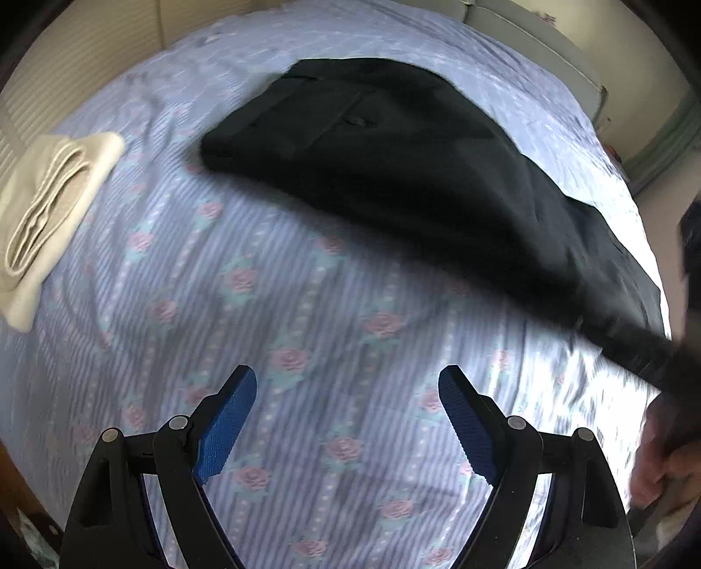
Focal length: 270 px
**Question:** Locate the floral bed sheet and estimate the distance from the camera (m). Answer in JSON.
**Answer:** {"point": [307, 333], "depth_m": 0.17}

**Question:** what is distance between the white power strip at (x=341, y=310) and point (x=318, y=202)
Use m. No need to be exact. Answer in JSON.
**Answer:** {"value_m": null}

